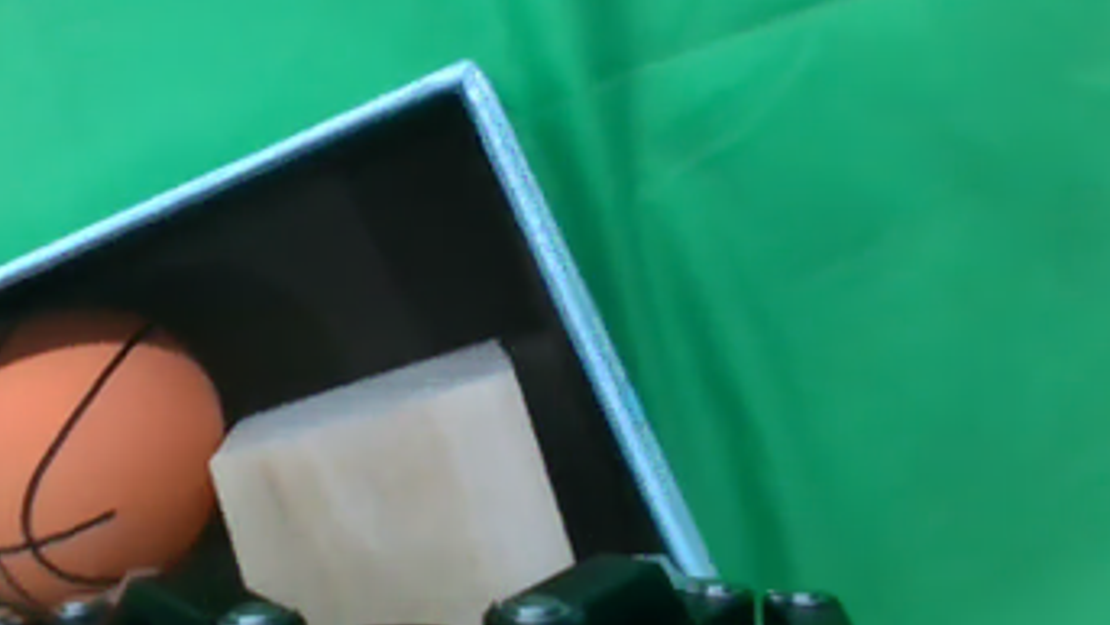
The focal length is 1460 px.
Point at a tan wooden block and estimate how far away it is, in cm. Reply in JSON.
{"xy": [386, 493], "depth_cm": 26.6}
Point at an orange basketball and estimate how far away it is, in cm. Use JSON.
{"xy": [69, 435], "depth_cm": 26.7}
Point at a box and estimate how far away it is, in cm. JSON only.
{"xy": [357, 254], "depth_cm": 32.8}
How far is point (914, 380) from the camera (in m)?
0.330
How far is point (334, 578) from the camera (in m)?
0.265
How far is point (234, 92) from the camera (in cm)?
33.3
